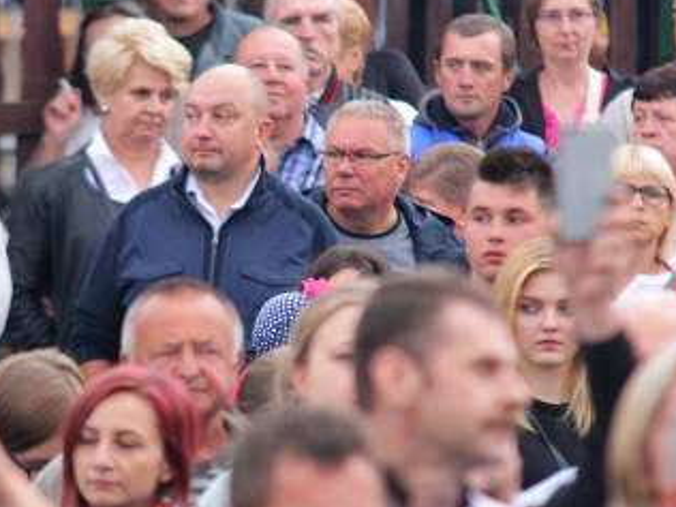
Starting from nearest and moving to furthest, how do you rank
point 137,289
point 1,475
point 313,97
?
1. point 1,475
2. point 137,289
3. point 313,97

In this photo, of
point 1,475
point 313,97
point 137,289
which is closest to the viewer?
point 1,475

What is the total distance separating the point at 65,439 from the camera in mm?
13249

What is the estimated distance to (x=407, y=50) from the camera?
23815 mm

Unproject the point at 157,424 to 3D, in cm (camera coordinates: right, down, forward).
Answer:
(-41, 39, 1318)

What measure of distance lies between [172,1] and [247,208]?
3.08 meters

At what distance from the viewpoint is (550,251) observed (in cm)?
1466

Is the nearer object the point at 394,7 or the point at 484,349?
the point at 484,349

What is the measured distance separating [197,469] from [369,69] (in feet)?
26.9

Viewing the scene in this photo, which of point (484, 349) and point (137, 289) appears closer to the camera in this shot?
point (484, 349)

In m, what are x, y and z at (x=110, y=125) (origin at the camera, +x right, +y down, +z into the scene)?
(-0.75, -0.42, 19.12)

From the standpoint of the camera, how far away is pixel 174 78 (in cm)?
1901

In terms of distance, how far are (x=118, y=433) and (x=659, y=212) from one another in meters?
4.30

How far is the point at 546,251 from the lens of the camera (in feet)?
48.3

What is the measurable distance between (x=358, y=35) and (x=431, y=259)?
3.78 meters

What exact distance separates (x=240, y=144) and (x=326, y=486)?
7630 mm

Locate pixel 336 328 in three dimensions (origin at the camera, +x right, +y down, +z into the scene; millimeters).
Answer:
(-2, 165, 12839)

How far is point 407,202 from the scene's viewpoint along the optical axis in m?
18.5

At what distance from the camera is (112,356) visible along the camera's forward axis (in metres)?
17.7

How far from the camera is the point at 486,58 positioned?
2032cm

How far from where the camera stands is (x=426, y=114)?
20.8 meters

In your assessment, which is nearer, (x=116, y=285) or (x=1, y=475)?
(x=1, y=475)

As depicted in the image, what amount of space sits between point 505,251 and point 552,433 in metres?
2.38
